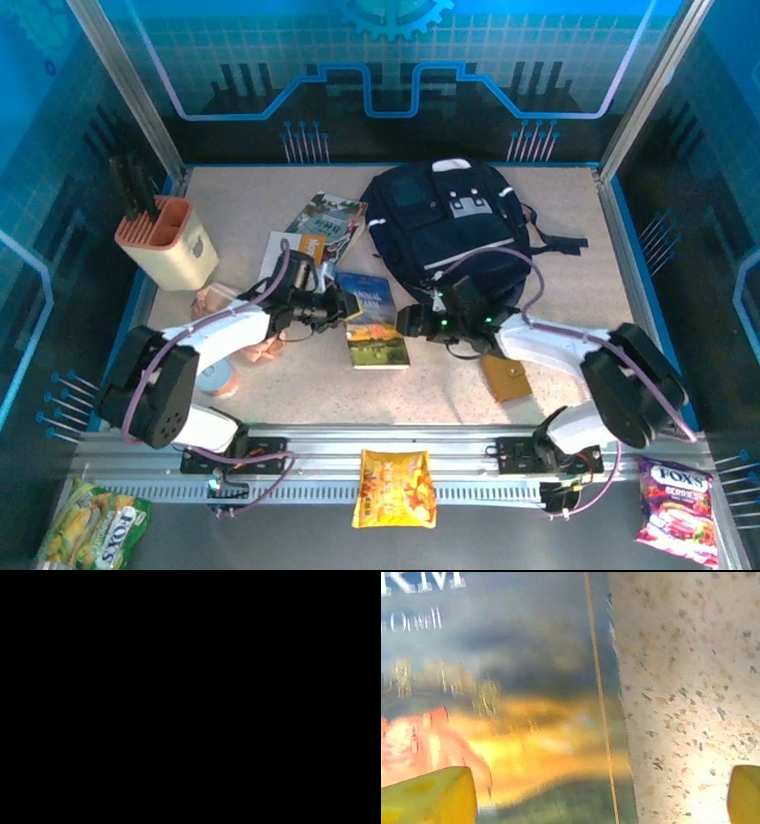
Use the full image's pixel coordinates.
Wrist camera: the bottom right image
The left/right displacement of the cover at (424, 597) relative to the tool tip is 5.7 cm left.
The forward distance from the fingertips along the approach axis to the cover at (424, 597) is 5.2 cm.
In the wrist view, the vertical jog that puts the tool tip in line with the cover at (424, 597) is 2.9 cm up.
